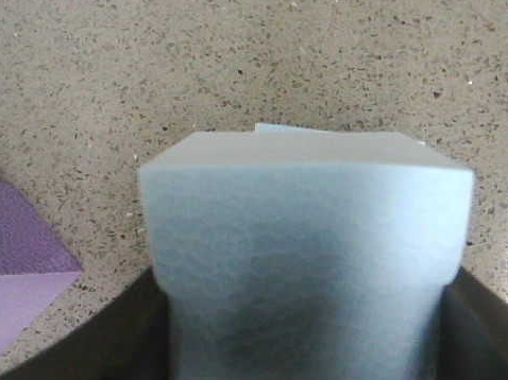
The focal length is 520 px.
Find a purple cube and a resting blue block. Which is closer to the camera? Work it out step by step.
Purple cube: pixel (17, 266), depth ≈ 21.0 cm
Resting blue block: pixel (307, 248), depth ≈ 9.2 cm
Depths: 9.2 < 21.0
Closer to the camera: resting blue block
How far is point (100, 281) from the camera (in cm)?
24.7
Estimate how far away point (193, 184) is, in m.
0.09
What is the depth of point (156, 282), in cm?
9.7
